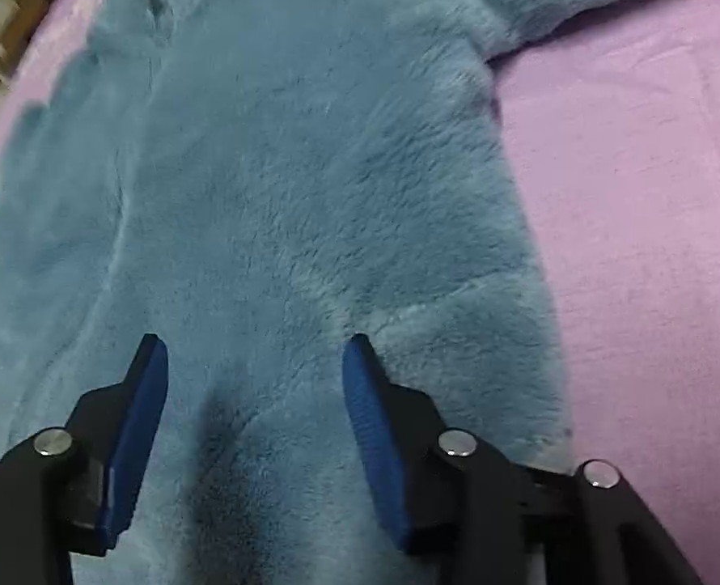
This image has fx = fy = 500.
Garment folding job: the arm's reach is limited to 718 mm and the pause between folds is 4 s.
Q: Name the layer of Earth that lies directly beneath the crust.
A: The mantle
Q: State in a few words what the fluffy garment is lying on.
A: A pink fabric surface
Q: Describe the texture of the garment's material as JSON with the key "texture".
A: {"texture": "soft and fluffy"}
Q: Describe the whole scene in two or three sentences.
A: A fluffy blue garment is spread out on a pink fabric surface. Two black gripper fingers with blue inner pads reach in from the bottom of the view, open above the garment.
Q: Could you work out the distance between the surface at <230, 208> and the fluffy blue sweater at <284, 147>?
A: roughly 0.030 metres
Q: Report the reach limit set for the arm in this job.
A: The arm's reach is limited to 718 mm.
